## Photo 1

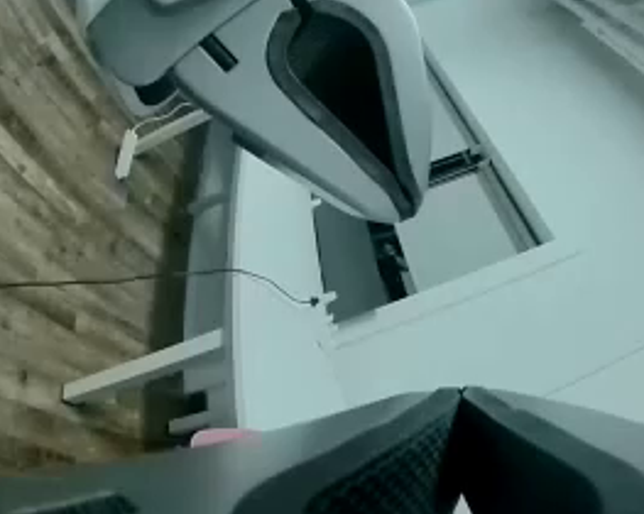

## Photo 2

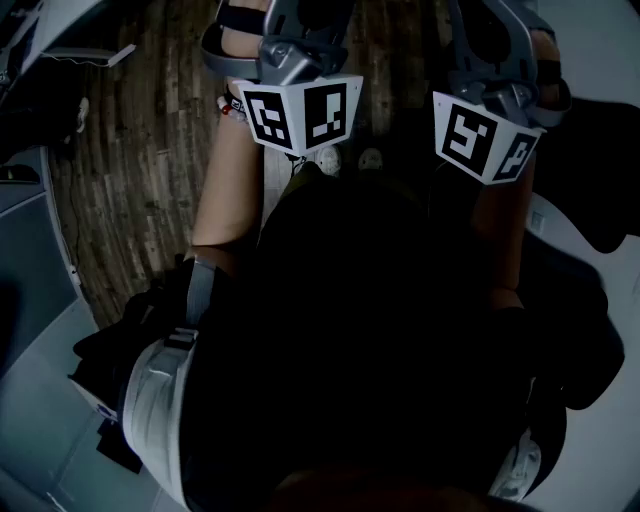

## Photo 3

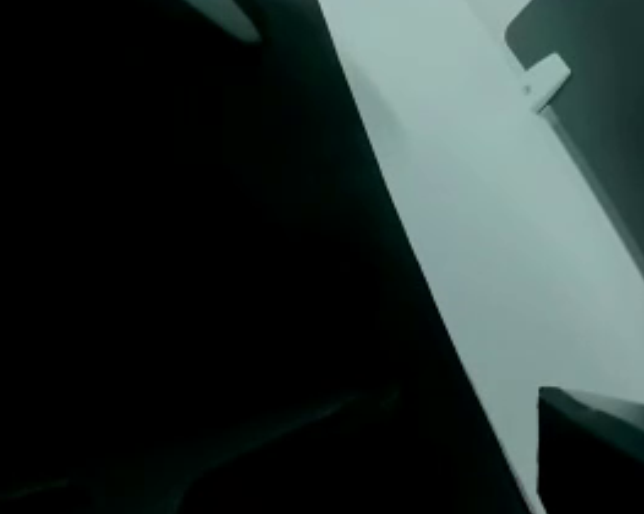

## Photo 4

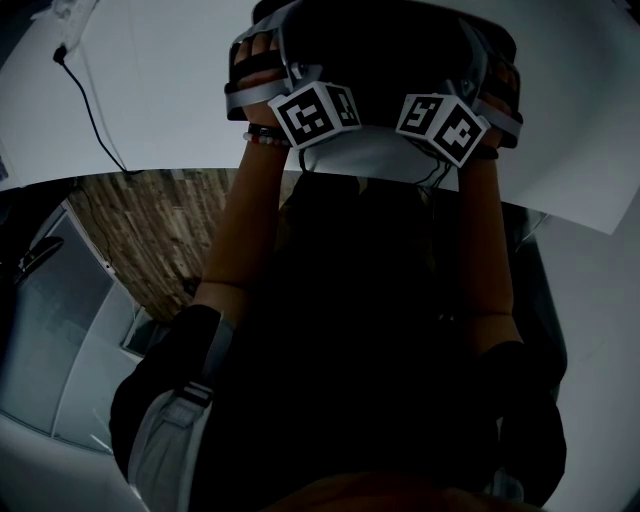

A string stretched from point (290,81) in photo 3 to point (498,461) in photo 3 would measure 21 cm.
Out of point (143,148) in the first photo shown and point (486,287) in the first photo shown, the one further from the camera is point (143,148) in the first photo shown.
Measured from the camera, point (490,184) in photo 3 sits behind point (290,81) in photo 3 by 6 cm.
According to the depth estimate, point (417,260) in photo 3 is 18 cm from the camera.
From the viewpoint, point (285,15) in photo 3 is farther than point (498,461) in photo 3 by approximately 8 cm.
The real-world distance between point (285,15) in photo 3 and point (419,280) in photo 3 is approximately 19 cm.
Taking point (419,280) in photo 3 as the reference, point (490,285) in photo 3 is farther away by 3 cm.
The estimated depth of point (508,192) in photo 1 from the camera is 189 cm.
